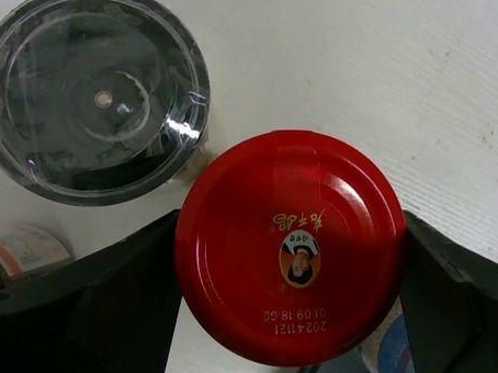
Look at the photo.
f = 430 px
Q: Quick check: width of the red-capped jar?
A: about 6.4 centimetres
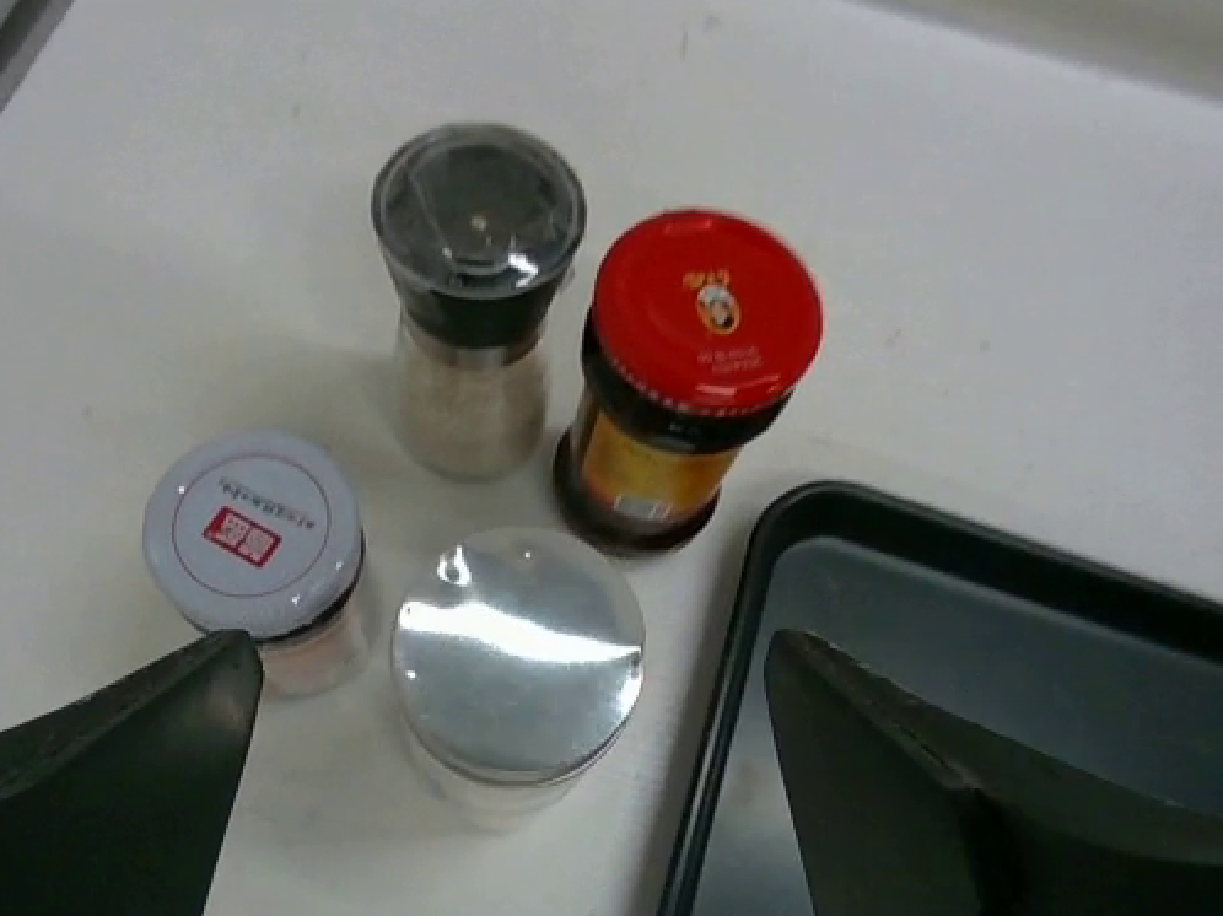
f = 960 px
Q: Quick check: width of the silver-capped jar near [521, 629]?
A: about 6.1 centimetres
